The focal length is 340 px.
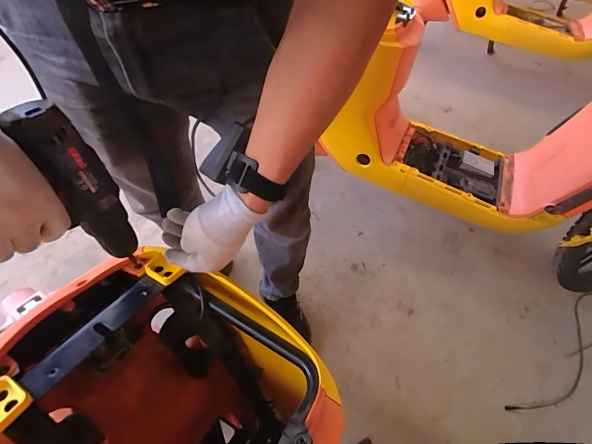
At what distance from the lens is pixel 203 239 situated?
368mm

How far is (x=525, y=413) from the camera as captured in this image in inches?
32.60

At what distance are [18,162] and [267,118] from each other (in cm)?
20.5

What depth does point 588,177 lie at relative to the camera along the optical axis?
0.690 meters

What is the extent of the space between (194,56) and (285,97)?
0.124 meters

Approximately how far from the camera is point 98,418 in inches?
19.29

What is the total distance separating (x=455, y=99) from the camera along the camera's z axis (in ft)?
4.923

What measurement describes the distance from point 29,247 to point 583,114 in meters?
1.123

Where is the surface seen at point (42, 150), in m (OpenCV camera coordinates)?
(-0.222, -0.064, 0.323)

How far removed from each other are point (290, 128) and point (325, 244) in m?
0.868

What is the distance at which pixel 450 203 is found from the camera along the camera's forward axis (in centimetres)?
91.7

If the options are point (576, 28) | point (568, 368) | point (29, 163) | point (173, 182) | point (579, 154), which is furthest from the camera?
point (576, 28)

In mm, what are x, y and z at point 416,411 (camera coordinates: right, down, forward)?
(318, 497, 869)

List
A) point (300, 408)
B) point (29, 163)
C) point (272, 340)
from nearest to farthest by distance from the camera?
point (29, 163)
point (300, 408)
point (272, 340)

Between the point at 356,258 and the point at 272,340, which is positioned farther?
the point at 356,258

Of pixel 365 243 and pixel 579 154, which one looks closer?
pixel 579 154

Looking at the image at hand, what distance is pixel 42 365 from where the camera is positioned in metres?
0.371

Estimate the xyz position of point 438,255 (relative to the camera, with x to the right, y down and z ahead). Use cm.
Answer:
(48.2, 11.1, 110.2)

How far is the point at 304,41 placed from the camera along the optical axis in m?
0.269

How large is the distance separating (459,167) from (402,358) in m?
0.585

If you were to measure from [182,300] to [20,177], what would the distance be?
25.3 cm

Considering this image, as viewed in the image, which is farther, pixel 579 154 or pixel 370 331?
pixel 370 331

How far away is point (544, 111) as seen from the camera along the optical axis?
1.343 m
